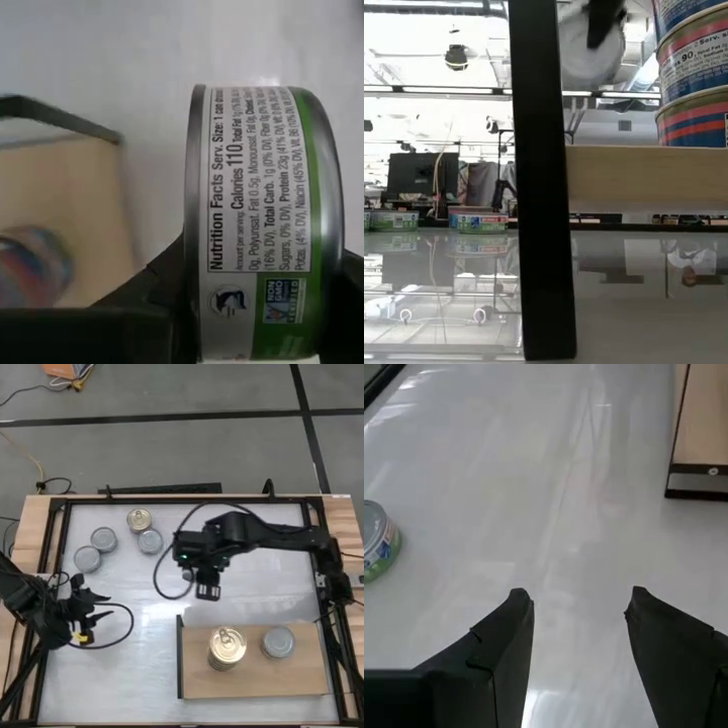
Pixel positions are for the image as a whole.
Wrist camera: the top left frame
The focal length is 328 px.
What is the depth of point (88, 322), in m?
0.034
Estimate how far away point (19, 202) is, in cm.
28.6
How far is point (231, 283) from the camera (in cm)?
6.9
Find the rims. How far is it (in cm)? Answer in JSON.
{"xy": [196, 243], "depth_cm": 7.0}
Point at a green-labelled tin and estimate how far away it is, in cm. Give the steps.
Position in the image: (260, 173)
Endpoints: (184, 222), (343, 222)
Apparent span = 343 - 184 = 159 px
True span ≈ 3.5 cm
Depth = focal length · true span / apparent span = 328 · 3.5 / 159 = 7.2 cm
